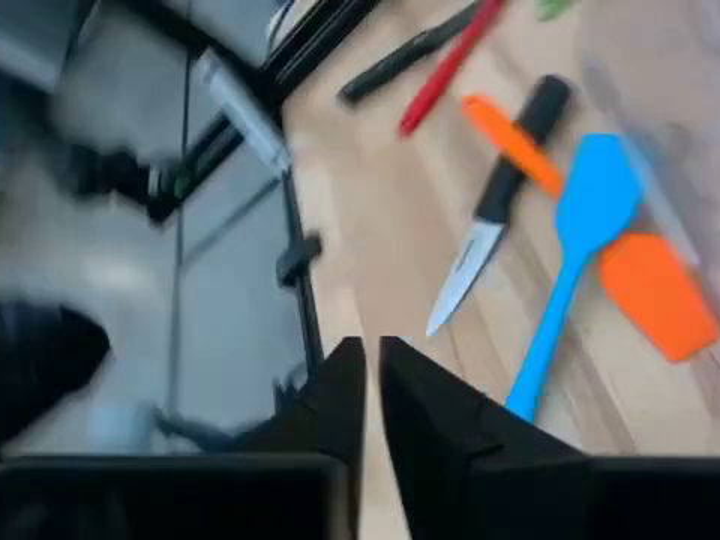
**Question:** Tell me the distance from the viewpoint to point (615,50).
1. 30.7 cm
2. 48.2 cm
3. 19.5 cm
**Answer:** 1.

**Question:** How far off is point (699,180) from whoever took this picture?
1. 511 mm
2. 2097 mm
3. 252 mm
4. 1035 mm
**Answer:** 3.

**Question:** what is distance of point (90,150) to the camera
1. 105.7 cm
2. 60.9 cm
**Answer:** 2.

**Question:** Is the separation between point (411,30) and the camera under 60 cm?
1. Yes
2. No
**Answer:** 1.

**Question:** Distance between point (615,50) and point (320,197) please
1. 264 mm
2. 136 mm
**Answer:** 1.

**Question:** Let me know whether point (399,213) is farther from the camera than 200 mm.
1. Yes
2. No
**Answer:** 1.

